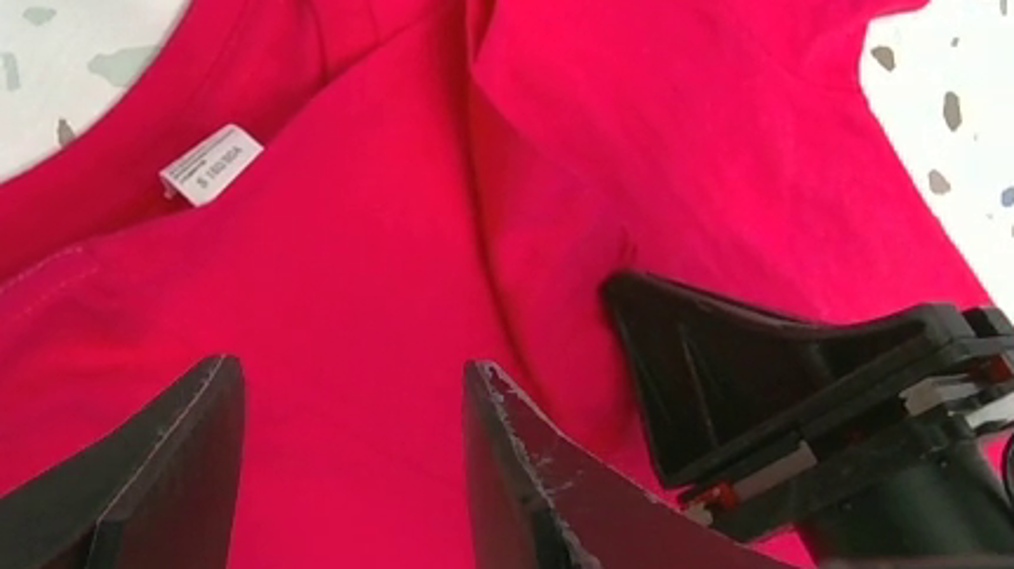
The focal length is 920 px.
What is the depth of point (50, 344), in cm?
24.3
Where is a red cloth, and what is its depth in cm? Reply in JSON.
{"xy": [530, 22], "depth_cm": 33.5}
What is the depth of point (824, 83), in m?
0.414
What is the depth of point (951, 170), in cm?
46.8
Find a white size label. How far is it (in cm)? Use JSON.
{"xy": [205, 170], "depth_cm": 25.2}
